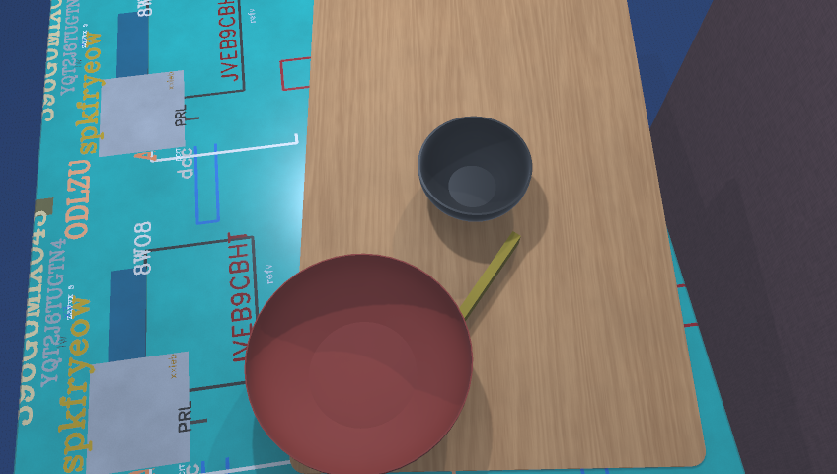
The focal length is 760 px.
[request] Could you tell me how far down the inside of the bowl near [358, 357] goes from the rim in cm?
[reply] 4 cm
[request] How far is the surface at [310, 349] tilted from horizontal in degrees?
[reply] 22 deg
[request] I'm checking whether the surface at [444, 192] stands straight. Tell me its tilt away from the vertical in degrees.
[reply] 59 deg
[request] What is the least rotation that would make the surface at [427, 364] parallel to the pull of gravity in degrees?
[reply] 67 deg
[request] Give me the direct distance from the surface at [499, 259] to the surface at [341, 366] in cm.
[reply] 16 cm
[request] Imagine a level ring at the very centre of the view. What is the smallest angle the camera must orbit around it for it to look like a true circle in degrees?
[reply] 25 deg
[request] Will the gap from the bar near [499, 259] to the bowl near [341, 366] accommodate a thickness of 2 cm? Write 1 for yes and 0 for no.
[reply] 0
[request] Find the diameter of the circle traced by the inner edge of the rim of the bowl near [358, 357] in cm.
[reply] 17 cm
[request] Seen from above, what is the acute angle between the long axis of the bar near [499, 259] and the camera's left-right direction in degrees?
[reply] 56 deg
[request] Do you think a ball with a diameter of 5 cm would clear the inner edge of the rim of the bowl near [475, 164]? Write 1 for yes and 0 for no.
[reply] 1
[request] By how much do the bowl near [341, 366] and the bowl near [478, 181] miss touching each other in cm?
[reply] 6 cm
